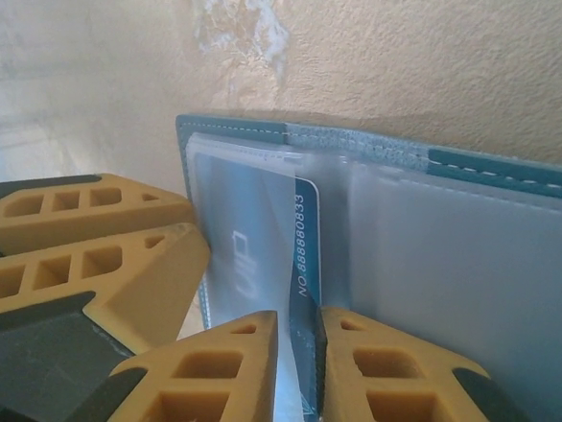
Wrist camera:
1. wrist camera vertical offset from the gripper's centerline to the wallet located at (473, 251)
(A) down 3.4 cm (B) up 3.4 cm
(B) up 3.4 cm
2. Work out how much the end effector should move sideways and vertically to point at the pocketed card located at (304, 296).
Right 0.1 cm / up 0.4 cm.
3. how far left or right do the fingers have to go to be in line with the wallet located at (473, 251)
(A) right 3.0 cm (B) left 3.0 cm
(A) right 3.0 cm
